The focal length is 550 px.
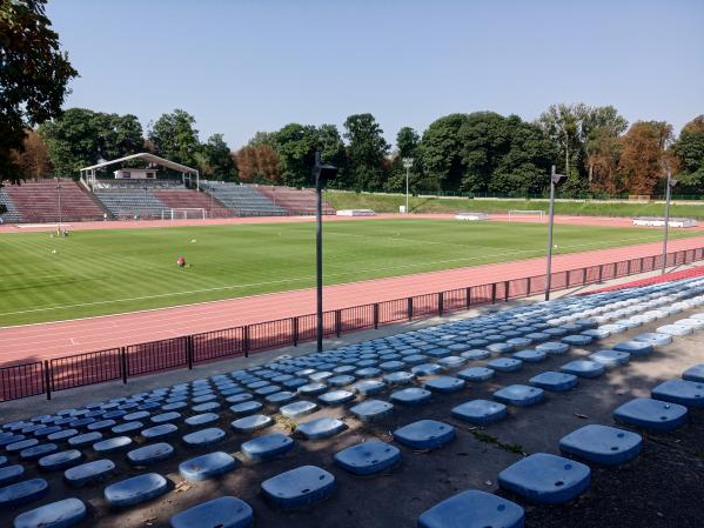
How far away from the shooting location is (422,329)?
66.9 feet

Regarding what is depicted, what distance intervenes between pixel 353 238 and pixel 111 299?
33115 millimetres

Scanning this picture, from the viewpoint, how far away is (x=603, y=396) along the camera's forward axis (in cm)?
888

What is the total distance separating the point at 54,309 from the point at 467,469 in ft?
82.9

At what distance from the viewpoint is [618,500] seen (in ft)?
18.7

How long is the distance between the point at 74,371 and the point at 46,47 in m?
10.5

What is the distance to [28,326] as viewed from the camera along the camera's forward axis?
2347cm

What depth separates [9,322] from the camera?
24062mm

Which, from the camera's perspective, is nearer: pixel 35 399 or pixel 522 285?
pixel 35 399

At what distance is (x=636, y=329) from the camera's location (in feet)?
46.1

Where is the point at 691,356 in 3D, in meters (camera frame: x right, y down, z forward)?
(6.71, 1.83, 10.84)

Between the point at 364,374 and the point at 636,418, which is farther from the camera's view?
the point at 364,374

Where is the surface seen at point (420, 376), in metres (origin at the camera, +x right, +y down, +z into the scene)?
(1.36, 2.26, 10.99)

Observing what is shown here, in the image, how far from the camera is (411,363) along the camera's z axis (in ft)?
40.9

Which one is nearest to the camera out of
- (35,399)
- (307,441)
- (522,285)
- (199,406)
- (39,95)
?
(307,441)

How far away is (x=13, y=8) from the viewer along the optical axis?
424 inches

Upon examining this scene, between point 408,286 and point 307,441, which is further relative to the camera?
point 408,286

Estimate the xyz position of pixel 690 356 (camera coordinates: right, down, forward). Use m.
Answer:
(6.69, 1.83, 10.84)

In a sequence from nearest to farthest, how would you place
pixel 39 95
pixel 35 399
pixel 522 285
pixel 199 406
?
pixel 199 406 → pixel 39 95 → pixel 35 399 → pixel 522 285

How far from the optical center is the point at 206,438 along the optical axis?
805 cm

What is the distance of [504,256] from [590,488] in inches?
1533

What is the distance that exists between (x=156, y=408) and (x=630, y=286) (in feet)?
82.1

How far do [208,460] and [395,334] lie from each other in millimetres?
13942
